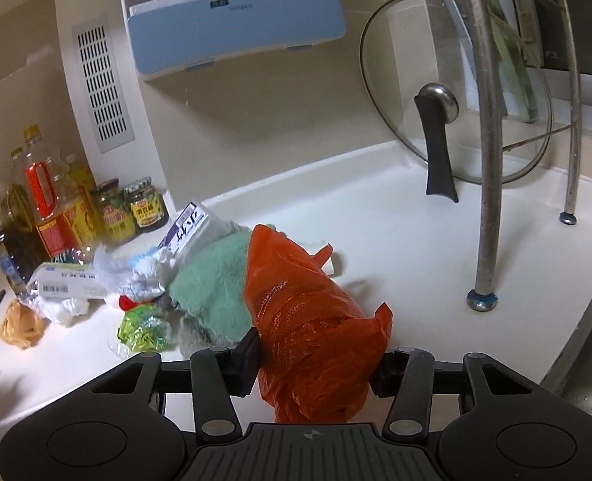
What's the range from the camera to the surface at (x=214, y=228), in cm? Digits only.
Answer:
38.2
I'd like to know how much farther the surface at (x=137, y=192) is than the surface at (x=571, y=195) from where the camera is. (in cm) Digits only.
Answer:
25.9
depth of the surface at (x=158, y=295)
(in cm) Digits only.
Answer:
29.9
Could you estimate how far the surface at (x=470, y=191) is from the camera, in cm? Digits only.
Answer:
46.6
